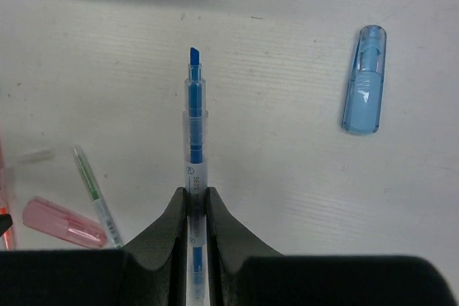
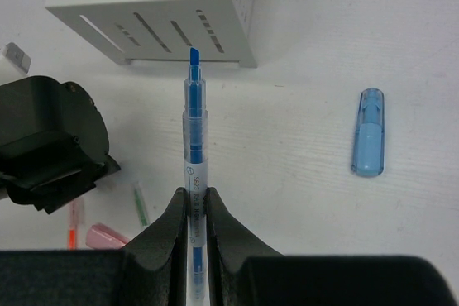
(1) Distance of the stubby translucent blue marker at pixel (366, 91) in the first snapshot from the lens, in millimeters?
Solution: Seen from the camera, the stubby translucent blue marker at pixel (366, 91) in the first snapshot lies at a depth of 253 mm.
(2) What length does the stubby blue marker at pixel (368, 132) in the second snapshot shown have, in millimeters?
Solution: The actual length of the stubby blue marker at pixel (368, 132) in the second snapshot shown is close to 87 mm.
